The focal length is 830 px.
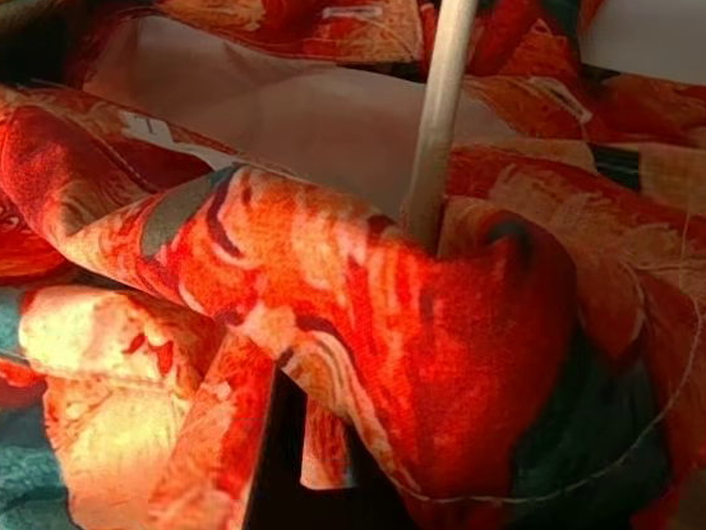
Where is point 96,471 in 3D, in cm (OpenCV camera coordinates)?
(-6.0, 4.8, 19.0)

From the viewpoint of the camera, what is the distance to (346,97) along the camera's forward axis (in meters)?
0.233

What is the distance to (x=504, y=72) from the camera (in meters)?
0.240

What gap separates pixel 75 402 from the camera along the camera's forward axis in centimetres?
19.6

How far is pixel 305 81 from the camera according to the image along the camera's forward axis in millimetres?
241

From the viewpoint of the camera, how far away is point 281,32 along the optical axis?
241 mm

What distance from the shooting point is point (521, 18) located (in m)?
0.244

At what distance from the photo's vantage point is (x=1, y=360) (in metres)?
0.207

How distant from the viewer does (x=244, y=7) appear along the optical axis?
237 mm

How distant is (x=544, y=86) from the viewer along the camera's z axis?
23.6 centimetres

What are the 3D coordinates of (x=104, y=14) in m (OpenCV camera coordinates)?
(-0.074, -0.074, 0.242)
